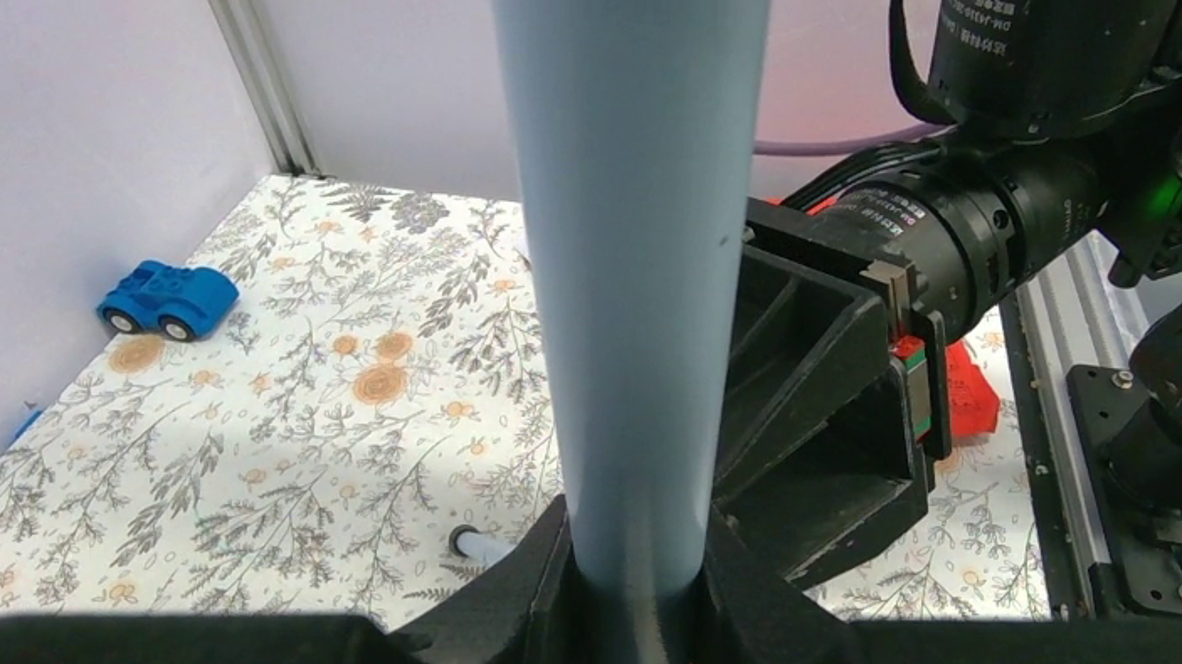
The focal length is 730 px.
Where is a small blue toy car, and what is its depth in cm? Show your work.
Pixel: (168, 301)
Edges: (109, 293), (230, 309)
Apparent size = √((230 − 109)² + (309 − 293)²) = 122 px
Actual size ≈ 9.4 cm
Distance from the camera = focal length × actual size / apparent size = 730 × 9.4 / 122 = 56.2 cm
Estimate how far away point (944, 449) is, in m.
0.199
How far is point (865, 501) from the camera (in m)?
0.190
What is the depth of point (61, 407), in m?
0.528
